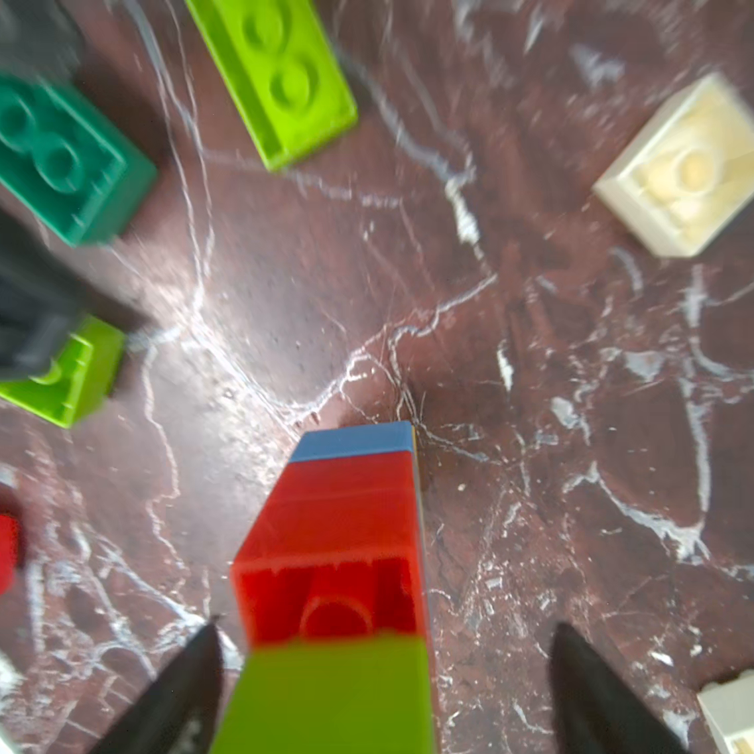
Input: If the wrist camera were aimed at the light green square lego brick at x=64, y=393, which way should it pan to aim at the lime green square lego brick at x=268, y=42, left or right?
Output: right
Input: If someone who confuses left with right were asked to point at the object on the left here, which would they point at, the light green square lego brick at x=64, y=393 or the lime green square lego brick at x=268, y=42?
Output: the lime green square lego brick
